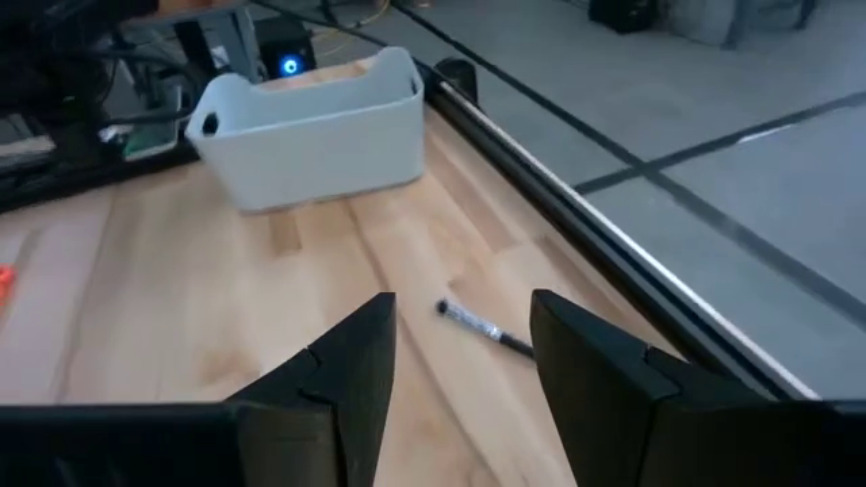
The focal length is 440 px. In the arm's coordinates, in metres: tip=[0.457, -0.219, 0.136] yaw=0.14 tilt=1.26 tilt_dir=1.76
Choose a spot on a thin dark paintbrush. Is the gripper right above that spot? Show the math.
Thin dark paintbrush: pixel (483, 325)
Where the gripper would land: below the picture
Error right in the picture: about 0.004 m
Error up in the picture: about 0.112 m
Picture right, in the arm's axes = (cos(yaw), sin(yaw)) = (cos(0.14), sin(0.14)) = (0.990, 0.140)
Picture up, in the arm's axes = (-sin(yaw), cos(yaw)) = (-0.140, 0.990)
Move = error right * picture right + error up * picture up = 0.004 * (0.990, 0.140) + 0.112 * (-0.140, 0.990) = (-0.012, 0.111) m
Goal = tip + move = (0.457, -0.219) + (-0.012, 0.111) = (0.445, -0.108) m
Distance to move = sqrt((-0.012)^2 + 0.111^2) = 0.112 m
Lined up (within 0.02 m)? 0.112 >= 0.02, so no
